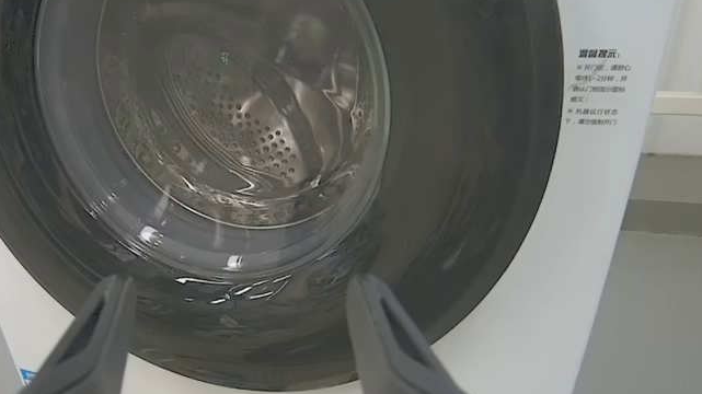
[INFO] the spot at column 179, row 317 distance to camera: 42.8 cm
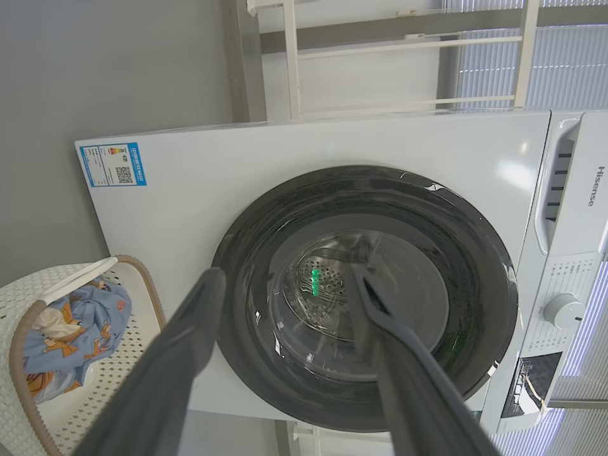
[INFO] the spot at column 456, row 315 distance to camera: 47.1 cm
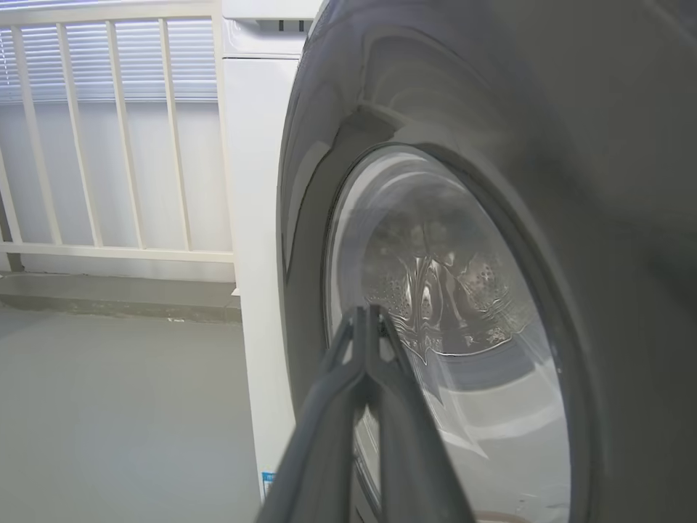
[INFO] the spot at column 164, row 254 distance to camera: 126.4 cm
